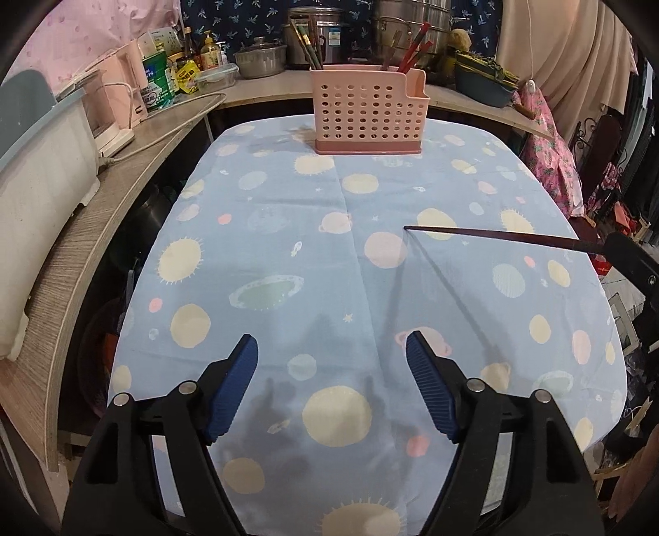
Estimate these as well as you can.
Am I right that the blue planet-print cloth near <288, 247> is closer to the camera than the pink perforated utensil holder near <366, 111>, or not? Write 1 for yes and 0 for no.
1
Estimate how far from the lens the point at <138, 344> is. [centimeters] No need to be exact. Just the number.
21
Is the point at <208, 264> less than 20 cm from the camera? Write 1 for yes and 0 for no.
0
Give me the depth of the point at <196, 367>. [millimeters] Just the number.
197
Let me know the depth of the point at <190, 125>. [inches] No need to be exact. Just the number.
15
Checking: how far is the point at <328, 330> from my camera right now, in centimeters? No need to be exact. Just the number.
22
